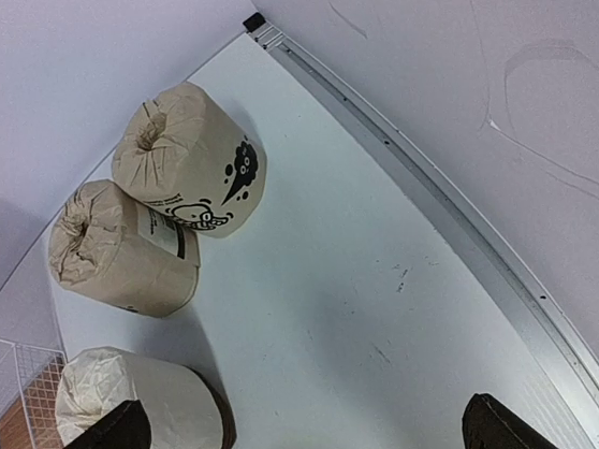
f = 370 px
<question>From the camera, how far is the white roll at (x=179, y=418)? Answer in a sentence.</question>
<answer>From the viewpoint of this photo, the white roll at (x=179, y=418) is 23.2 cm away.</answer>
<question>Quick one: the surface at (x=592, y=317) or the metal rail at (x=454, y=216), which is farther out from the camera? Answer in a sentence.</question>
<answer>Between the metal rail at (x=454, y=216) and the surface at (x=592, y=317), the more distant from the lens is the metal rail at (x=454, y=216).</answer>
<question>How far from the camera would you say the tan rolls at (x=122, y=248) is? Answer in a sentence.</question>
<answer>The camera is separated from the tan rolls at (x=122, y=248) by 27.0 cm.</answer>
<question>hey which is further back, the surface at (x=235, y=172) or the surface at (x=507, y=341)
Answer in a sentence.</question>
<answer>Of the pair the surface at (x=235, y=172) and the surface at (x=507, y=341), the one farther out is the surface at (x=235, y=172).</answer>
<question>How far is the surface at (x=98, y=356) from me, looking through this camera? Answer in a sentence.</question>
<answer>In this image, the depth of the surface at (x=98, y=356) is roughly 22.9 cm.</answer>
